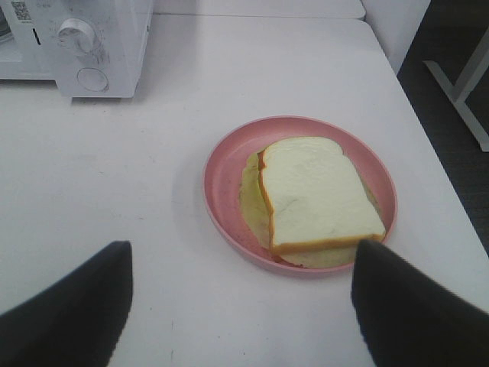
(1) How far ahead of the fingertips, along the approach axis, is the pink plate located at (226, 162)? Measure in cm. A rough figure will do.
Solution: 32 cm from the fingertips.
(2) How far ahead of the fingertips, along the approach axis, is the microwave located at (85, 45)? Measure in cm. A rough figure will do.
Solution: 35 cm from the fingertips.
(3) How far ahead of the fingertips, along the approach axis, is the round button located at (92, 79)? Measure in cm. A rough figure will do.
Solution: 39 cm from the fingertips.
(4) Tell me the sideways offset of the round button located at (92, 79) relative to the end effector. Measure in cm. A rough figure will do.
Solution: From here, 18 cm left.
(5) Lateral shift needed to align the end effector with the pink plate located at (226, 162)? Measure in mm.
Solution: From here, 15 mm left.
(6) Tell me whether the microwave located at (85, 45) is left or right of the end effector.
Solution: That's left.
